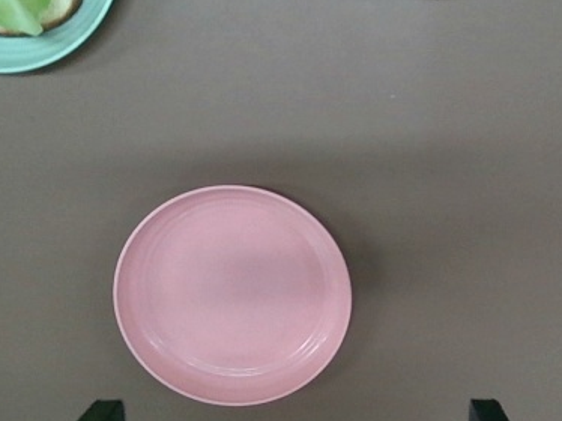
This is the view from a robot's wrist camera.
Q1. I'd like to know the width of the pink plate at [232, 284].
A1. About 7.7 inches across.

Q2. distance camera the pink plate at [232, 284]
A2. Depth: 20.0 inches.

